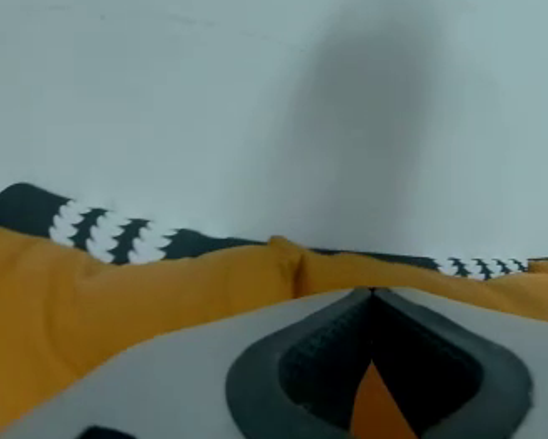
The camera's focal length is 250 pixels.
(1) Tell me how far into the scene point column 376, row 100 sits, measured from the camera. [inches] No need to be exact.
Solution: 13
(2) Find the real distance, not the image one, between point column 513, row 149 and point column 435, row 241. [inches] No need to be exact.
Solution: 11
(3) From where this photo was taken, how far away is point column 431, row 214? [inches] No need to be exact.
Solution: 15
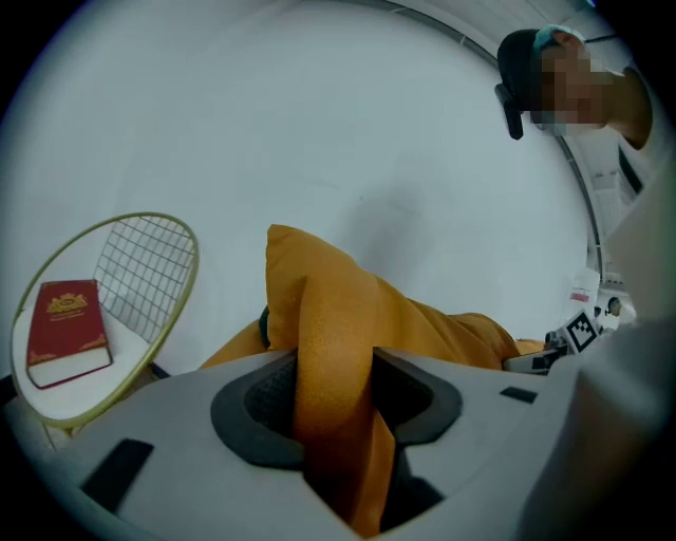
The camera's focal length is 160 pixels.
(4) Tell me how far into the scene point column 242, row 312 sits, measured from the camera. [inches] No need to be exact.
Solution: 14
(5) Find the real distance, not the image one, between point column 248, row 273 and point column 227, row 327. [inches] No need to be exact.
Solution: 6
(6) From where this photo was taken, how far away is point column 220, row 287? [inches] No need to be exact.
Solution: 14
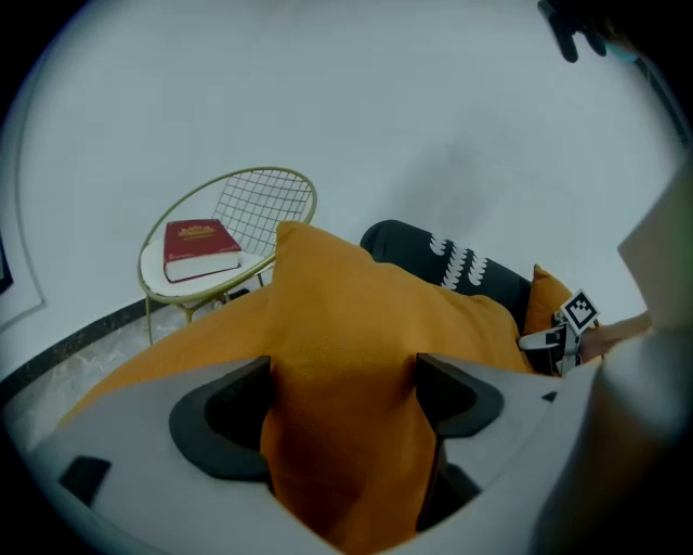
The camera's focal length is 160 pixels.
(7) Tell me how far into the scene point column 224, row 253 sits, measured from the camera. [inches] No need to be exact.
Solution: 12
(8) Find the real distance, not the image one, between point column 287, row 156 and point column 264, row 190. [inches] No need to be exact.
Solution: 6
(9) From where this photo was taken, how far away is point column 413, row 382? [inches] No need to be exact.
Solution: 4
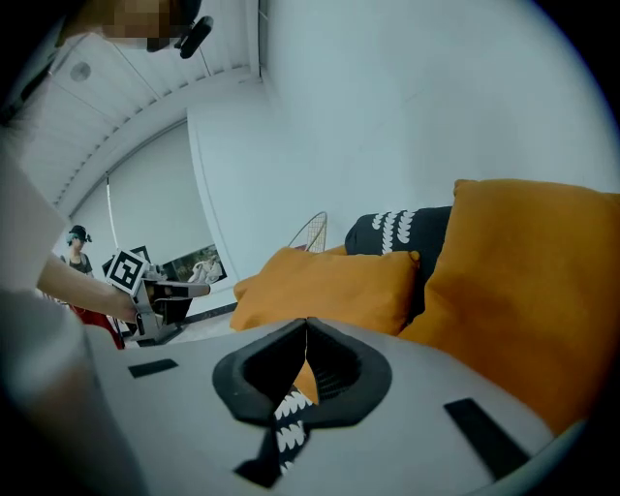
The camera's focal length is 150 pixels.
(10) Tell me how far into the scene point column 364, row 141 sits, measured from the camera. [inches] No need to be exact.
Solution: 18
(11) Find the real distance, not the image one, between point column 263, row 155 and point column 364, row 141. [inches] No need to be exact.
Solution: 41
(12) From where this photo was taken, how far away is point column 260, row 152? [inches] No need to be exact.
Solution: 46
